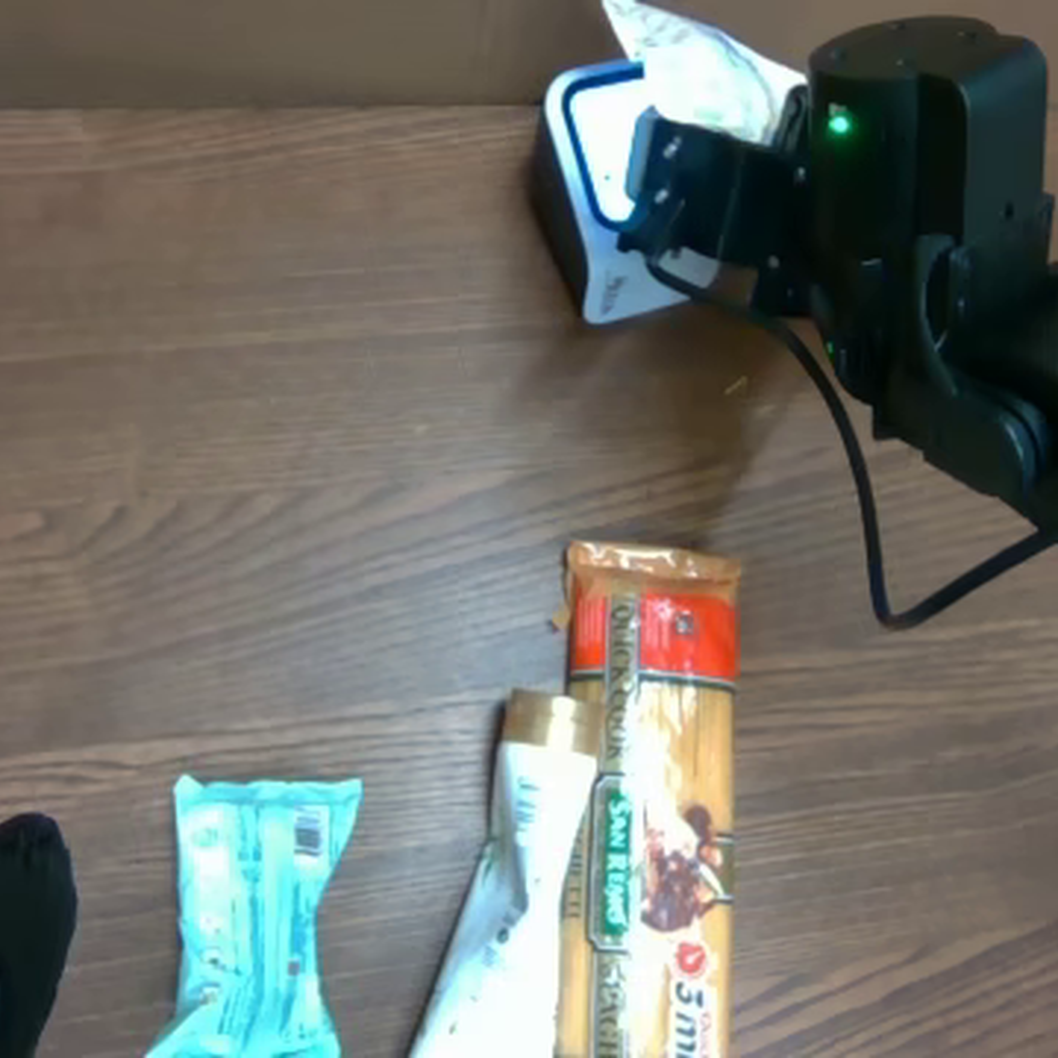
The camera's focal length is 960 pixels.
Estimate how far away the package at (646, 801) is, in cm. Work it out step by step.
Real span ≈ 7.2 cm
Edges: (592, 800), (730, 804)
Apparent span = √((730 - 592)² + (804 - 800)²) = 138 px
Distance from the camera = focal length × real span / apparent span = 960 × 7.2 / 138 = 50.1 cm
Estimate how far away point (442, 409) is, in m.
0.548
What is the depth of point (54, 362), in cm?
51.8
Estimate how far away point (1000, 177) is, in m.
0.297
